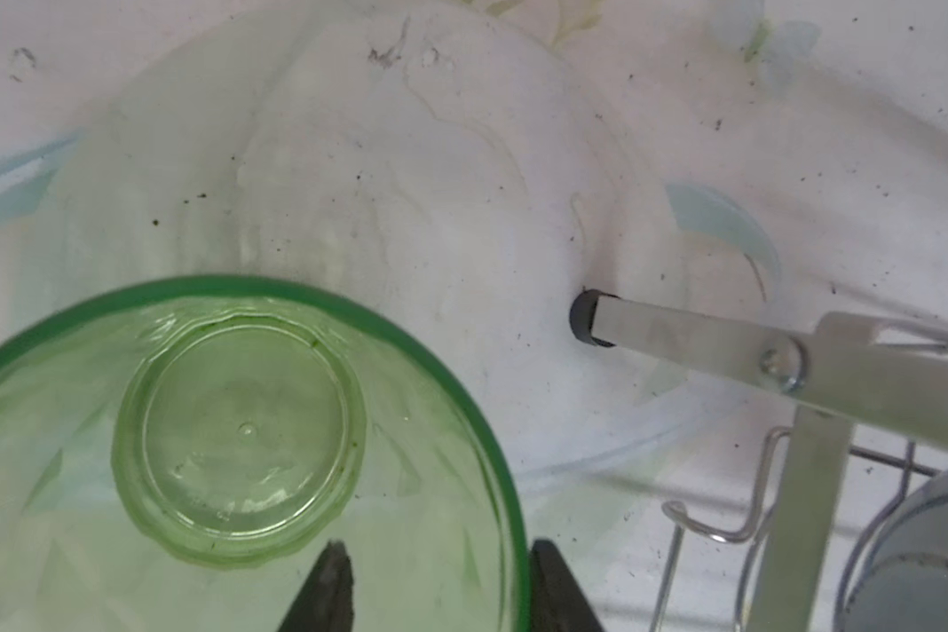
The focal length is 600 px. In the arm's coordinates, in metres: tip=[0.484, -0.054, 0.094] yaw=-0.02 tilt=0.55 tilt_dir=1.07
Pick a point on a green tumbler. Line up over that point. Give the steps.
Green tumbler: at (26, 556)
Where the gripper would land: (361, 439)
Error right in the picture ≈ -0.083 m
Error up in the picture ≈ -0.021 m
Picture right, in the arm's axes = (cos(yaw), sin(yaw)) = (cos(-0.02), sin(-0.02)) = (1.000, -0.020)
Picture up, in the arm's axes = (-sin(yaw), cos(yaw)) = (0.020, 1.000)
Move = error right · picture right + error up · picture up = -0.083 · (1.000, -0.020) + (-0.021) · (0.020, 1.000) = (-0.083, -0.019) m
New position = tip + move = (0.484, -0.054) + (-0.083, -0.019) = (0.401, -0.073) m
Length of the move = √((-0.083)² + (-0.019)²) = 0.085 m
Already lined up (within 0.02 m)? 0.085 ≥ 0.02, so no
